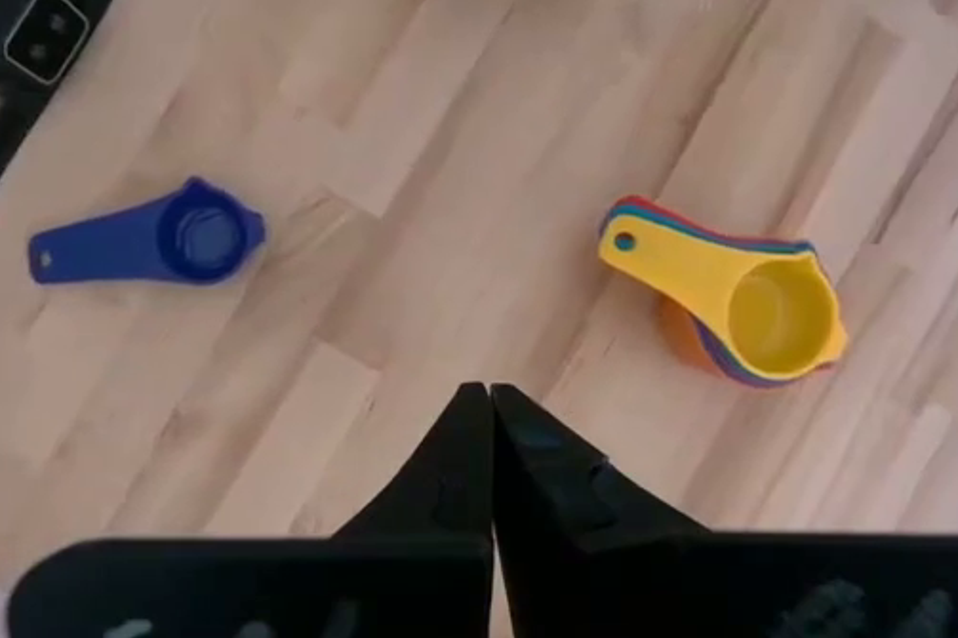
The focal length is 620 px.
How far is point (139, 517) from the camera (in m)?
0.355
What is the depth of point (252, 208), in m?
0.359
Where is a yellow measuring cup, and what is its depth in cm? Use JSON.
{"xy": [749, 286], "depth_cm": 34.4}
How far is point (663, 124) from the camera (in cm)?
38.5
